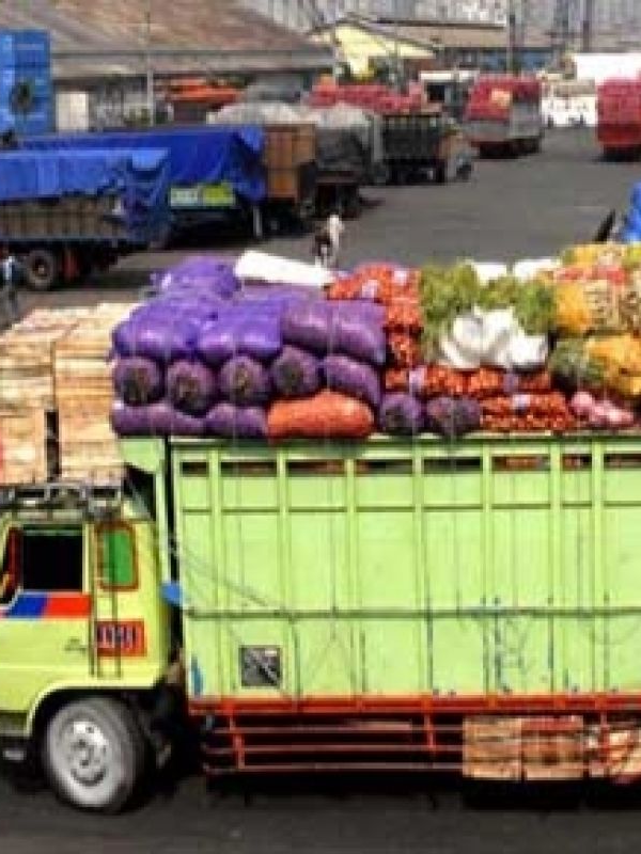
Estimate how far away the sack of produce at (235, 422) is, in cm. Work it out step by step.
Endpoints: (205, 417), (266, 425)
Physical size ~ 39.1 cm
Size in pixels = sqrt((266 - 205)**2 + (425 - 417)**2) = 62 px
Focal length ~ 1680 px
Distance = focal length * physical size / size in pixels = 1680 * 39.1 / 62 = 1059.5 cm
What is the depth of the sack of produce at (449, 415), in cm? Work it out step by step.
Endpoints: (425, 417), (481, 418)
Physical size ~ 35.1 cm
Size in pixels = sqrt((481 - 425)**2 + (418 - 417)**2) = 56 px
Distance = focal length * physical size / size in pixels = 1680 * 35.1 / 56 = 1053.0 cm
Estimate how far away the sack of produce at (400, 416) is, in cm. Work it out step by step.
Endpoints: (377, 413), (423, 413)
Physical size ~ 29.1 cm
Size in pixels = 423 - 377 = 46 px
Distance = focal length * physical size / size in pixels = 1680 * 29.1 / 46 = 1062.8 cm
